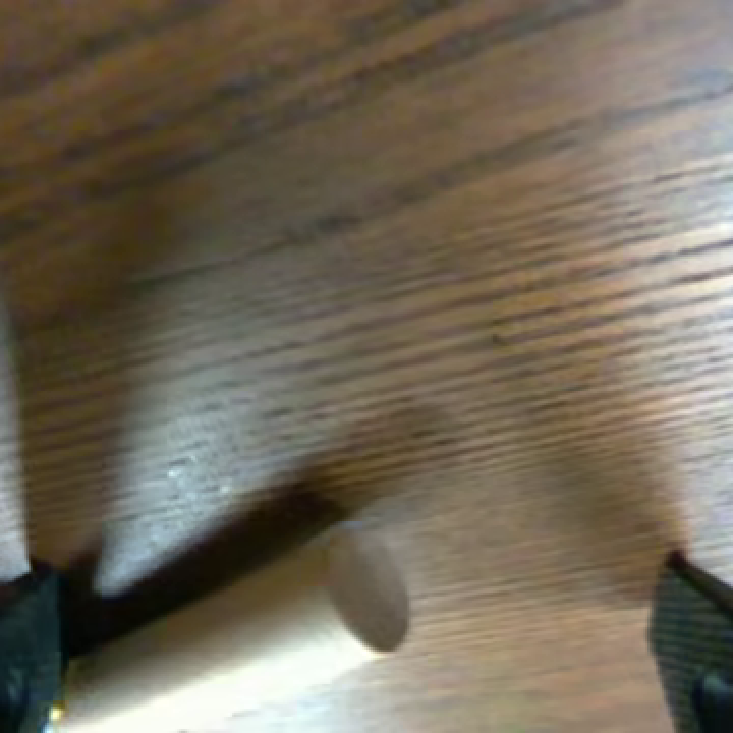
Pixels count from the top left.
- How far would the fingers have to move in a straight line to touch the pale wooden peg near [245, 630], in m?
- About 0.024 m
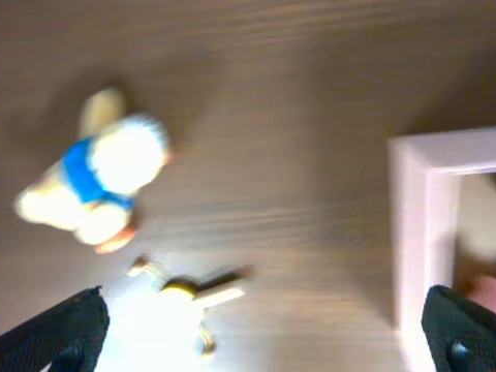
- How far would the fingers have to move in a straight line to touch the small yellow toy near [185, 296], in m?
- About 0.255 m
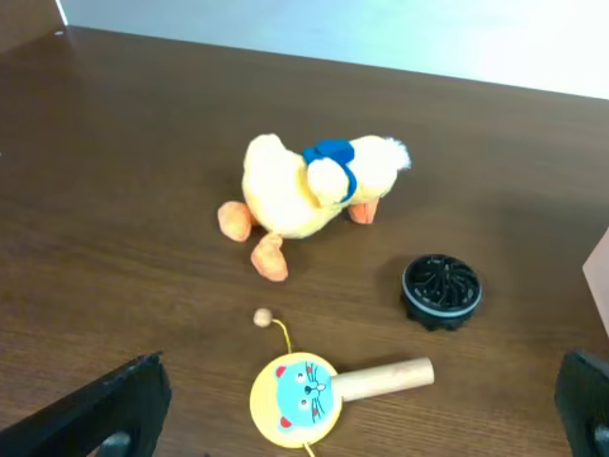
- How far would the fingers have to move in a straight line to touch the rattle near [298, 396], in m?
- About 0.140 m
